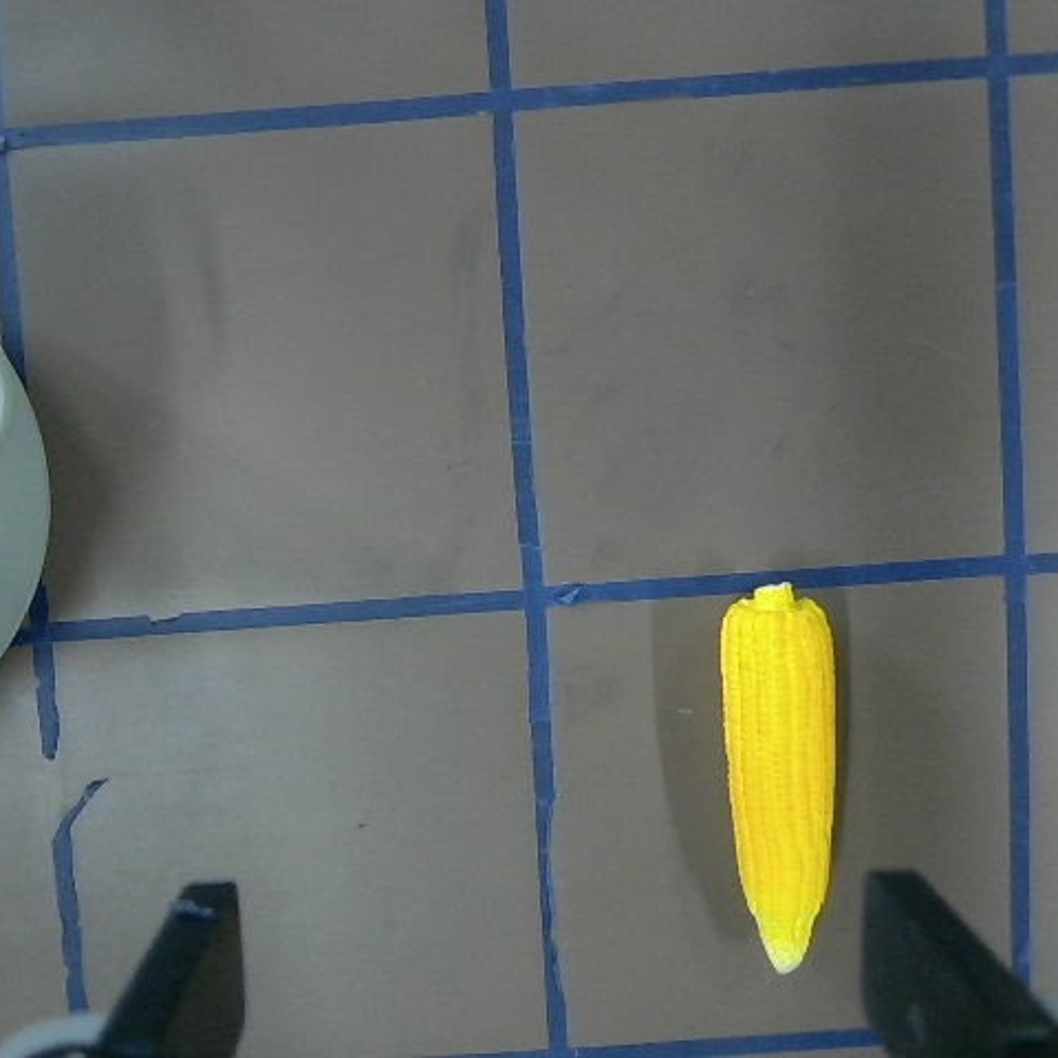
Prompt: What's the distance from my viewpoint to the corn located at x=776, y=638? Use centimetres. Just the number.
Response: 46.1

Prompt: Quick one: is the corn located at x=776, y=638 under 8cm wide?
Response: Yes

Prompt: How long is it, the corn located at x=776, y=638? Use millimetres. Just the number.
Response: 187

